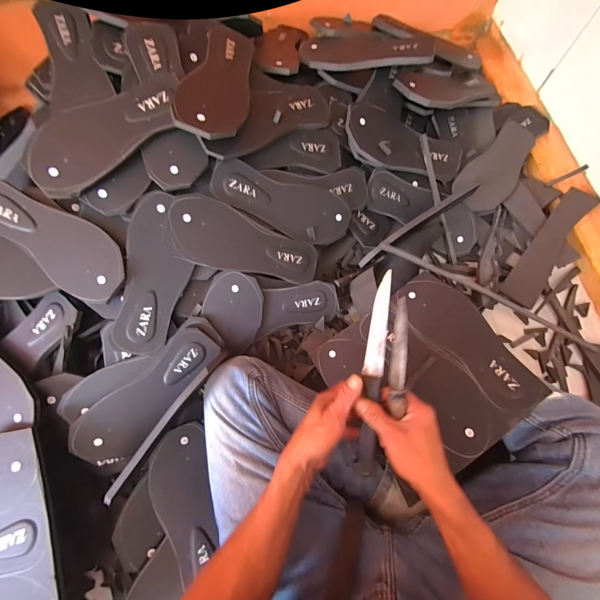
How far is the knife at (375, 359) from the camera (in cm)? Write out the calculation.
Opposite edges: (383, 277), (363, 473)
Actual size across the line of sight ≈ 25.4 cm
Size in pixels = √((383 − 363)² + (473 − 277)²) = 197 px
Focal length ≈ 290 px
Depth = focal length × actual size / size in pixels = 290 × 25.4 / 197 = 37.4 cm
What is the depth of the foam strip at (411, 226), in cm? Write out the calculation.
Opposite edges: (358, 264), (477, 184)
Actual size across the line of sight ≈ 26.3 cm
Size in pixels = √((477 − 358)² + (264 − 184)²) = 143 px
Depth = focal length × actual size / size in pixels = 290 × 26.3 / 143 = 53.3 cm
